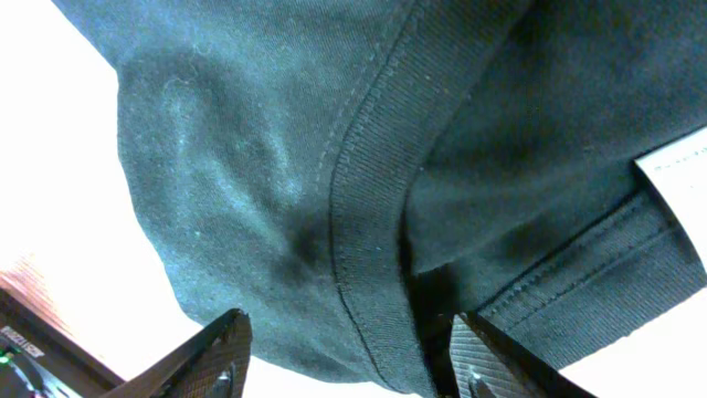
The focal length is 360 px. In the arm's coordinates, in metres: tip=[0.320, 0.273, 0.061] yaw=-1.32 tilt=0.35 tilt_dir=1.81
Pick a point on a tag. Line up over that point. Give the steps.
Tag: pixel (674, 166)
Going straight down, the gripper lands at: (405, 216)
Error right in the picture ~ 0.072 m
Error up in the picture ~ 0.043 m
Picture right, in the arm's axes = (cos(yaw), sin(yaw)) = (cos(-1.32), sin(-1.32)) = (0.248, -0.969)
Picture up, in the arm's axes = (-sin(yaw), cos(yaw)) = (0.969, 0.248)
Move = error right * picture right + error up * picture up = 0.072 * (0.248, -0.969) + 0.043 * (0.969, 0.248) = (0.060, -0.059) m
New position = tip + move = (0.320, 0.273) + (0.060, -0.059) = (0.380, 0.214) m
Length of the move = sqrt(0.060**2 + (-0.059)**2) = 0.084 m
Lined up to begin with (within 0.02 m)? 0.084 >= 0.02, so no
